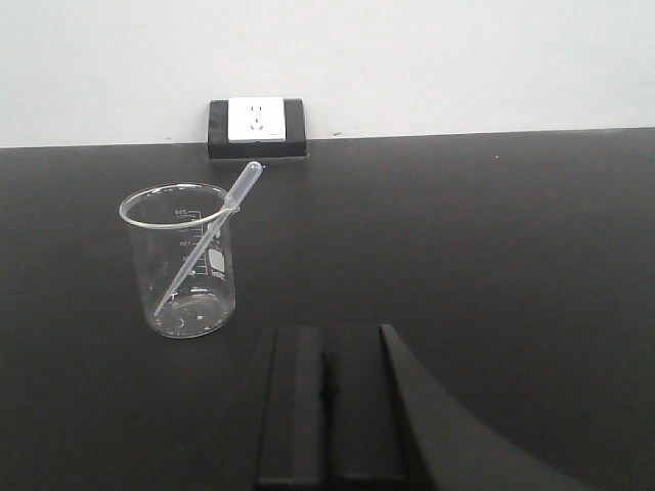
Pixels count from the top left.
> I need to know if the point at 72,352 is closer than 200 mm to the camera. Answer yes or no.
No
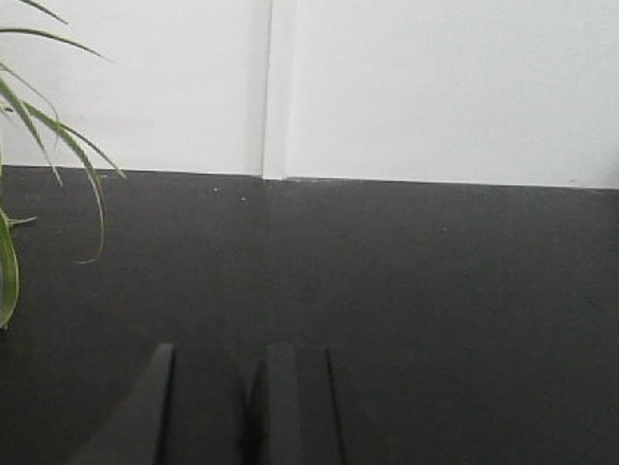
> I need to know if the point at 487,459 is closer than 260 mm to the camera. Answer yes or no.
No
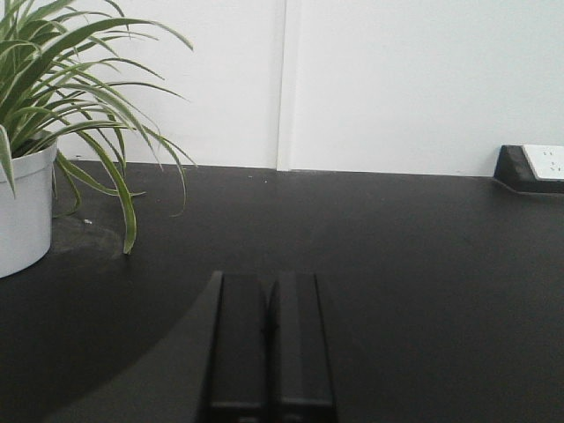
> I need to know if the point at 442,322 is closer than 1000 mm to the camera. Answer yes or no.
Yes
